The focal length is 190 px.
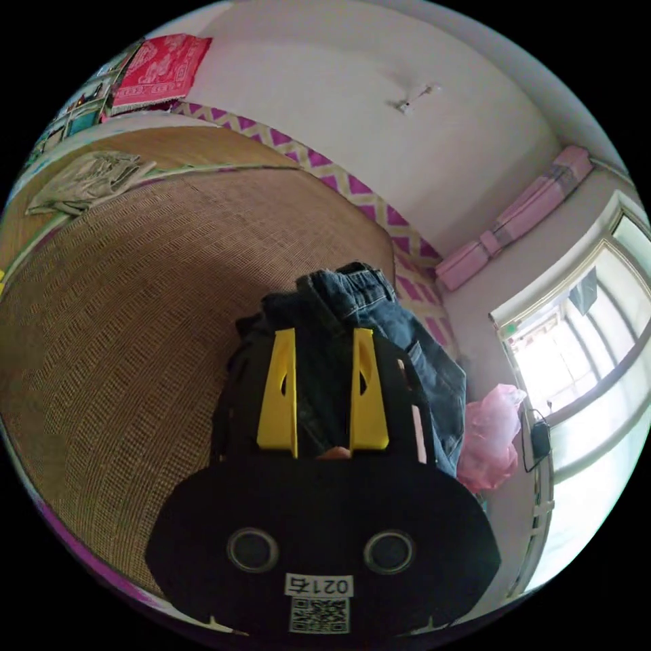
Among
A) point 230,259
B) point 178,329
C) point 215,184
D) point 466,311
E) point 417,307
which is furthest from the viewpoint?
point 466,311

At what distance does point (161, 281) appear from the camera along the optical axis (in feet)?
1.003

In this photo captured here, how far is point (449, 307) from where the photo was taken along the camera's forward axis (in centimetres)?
139.0

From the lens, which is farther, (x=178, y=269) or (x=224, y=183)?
(x=224, y=183)

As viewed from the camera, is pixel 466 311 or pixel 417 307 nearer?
pixel 417 307

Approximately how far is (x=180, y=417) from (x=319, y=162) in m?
1.972

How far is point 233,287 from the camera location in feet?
1.351

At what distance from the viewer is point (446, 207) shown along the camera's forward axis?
1.353 m

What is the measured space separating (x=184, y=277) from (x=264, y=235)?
0.320m

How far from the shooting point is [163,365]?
0.253m

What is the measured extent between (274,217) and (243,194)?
0.575ft

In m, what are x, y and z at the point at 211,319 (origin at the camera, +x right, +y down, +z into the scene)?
(-0.234, -0.025, 0.346)

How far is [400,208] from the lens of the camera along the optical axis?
1478 mm

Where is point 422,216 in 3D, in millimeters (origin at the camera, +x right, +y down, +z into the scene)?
(866, -1058, 1477)

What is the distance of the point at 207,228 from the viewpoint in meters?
0.444

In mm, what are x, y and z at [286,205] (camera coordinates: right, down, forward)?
(-194, -582, 775)

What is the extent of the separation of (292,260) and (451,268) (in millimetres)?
1460

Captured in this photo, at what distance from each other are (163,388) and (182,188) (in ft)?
2.221

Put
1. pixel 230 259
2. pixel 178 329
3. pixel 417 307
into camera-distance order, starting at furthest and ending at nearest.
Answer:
pixel 417 307 > pixel 230 259 > pixel 178 329

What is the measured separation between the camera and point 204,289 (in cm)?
36.5

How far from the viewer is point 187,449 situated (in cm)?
21.6

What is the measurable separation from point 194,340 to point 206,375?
7.1 centimetres

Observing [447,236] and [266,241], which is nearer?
[266,241]
